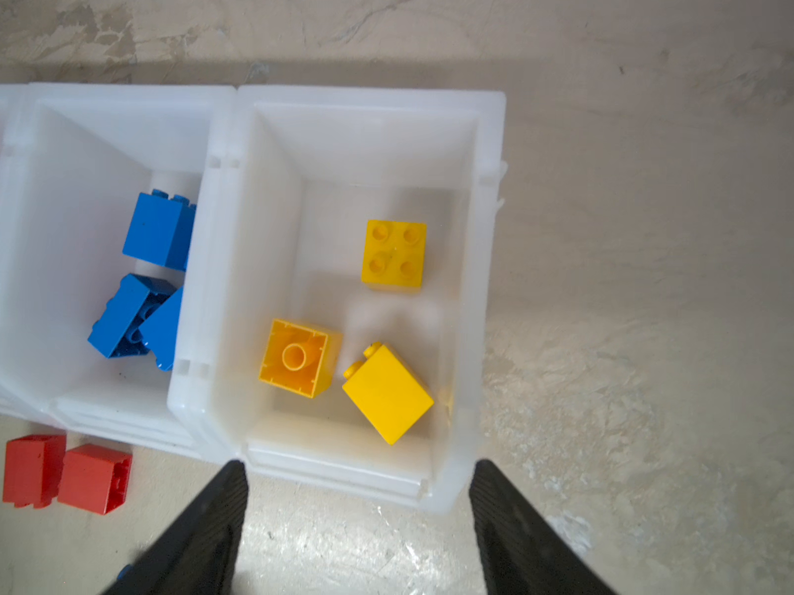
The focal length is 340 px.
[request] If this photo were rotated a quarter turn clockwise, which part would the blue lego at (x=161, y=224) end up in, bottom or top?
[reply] top
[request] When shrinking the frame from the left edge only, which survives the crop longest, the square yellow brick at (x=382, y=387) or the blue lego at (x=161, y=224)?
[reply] the square yellow brick
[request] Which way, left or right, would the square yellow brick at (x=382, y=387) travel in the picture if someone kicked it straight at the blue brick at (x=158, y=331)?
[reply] left
